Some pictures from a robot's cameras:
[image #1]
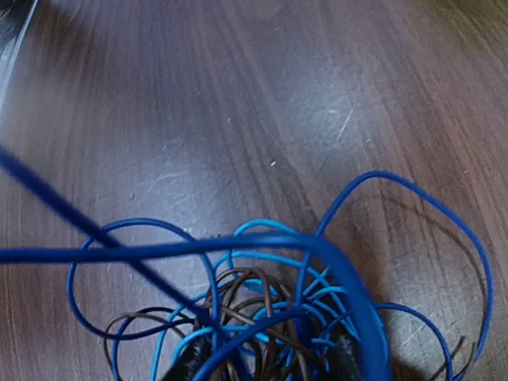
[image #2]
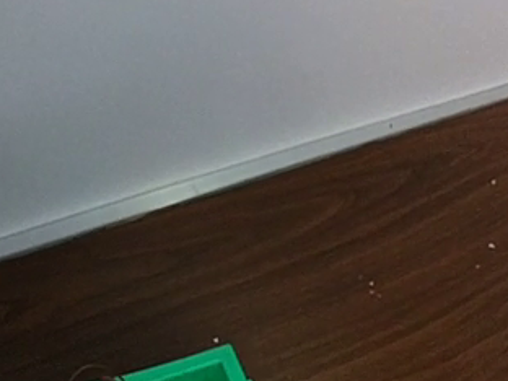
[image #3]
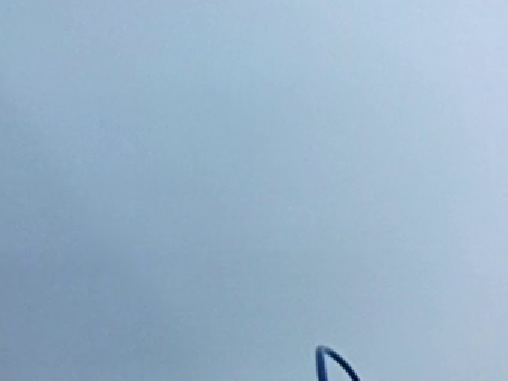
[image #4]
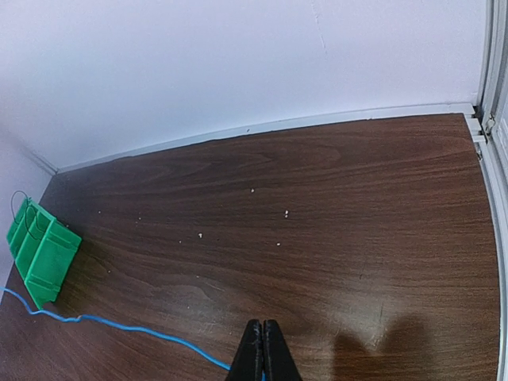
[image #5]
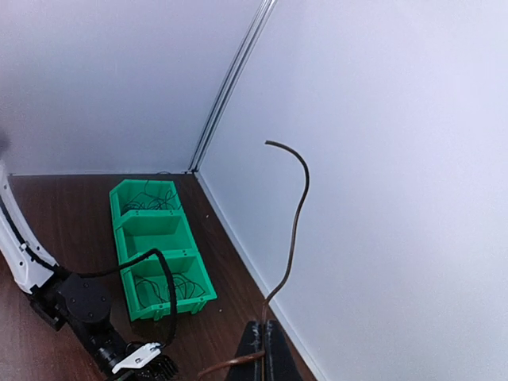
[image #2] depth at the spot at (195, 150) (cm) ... 52
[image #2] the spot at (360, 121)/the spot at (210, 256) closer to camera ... spot at (210, 256)
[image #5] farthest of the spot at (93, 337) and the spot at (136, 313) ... spot at (136, 313)
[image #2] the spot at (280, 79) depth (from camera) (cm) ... 50
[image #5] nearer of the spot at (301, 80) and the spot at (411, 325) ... spot at (411, 325)
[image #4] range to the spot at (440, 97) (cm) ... 28
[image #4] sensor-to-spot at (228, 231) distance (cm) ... 31
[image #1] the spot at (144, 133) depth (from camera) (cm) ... 19
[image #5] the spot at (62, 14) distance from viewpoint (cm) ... 42
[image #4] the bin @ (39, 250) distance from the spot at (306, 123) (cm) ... 50
